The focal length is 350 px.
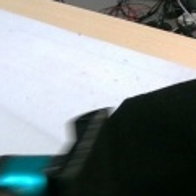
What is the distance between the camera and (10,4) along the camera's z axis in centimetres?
60.4

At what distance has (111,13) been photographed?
1.757 metres

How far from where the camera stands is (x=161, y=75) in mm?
380

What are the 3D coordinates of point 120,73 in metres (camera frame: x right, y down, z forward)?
(0.027, -0.027, 0.396)

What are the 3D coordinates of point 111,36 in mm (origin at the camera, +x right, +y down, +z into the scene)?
(20, -82, 485)

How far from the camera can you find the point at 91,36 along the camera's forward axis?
494 mm

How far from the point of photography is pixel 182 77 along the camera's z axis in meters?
0.370

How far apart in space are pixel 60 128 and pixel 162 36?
0.195 metres

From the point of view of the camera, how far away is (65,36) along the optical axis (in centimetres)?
47.4

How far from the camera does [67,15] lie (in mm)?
549

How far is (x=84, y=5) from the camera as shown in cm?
187.5

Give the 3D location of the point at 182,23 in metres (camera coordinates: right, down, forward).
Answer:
(0.376, -0.332, 1.541)

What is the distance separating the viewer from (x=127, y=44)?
0.463 metres
